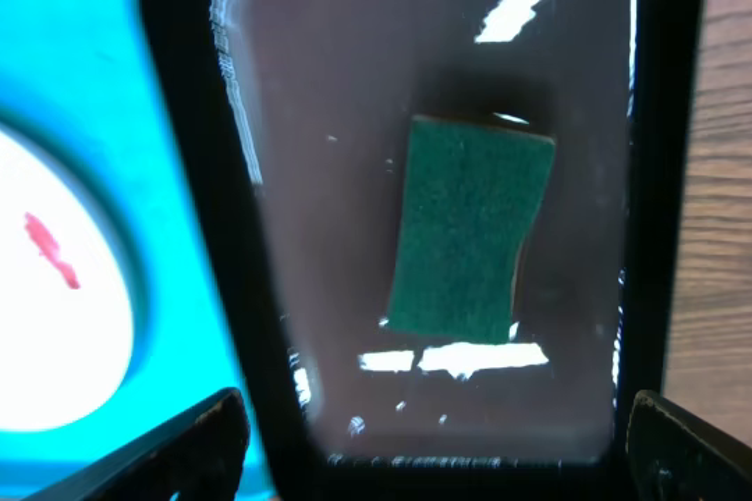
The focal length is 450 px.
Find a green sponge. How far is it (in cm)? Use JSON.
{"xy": [478, 167], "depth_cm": 17.8}
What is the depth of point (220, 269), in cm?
22.4
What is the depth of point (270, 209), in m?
0.216
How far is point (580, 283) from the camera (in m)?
0.214
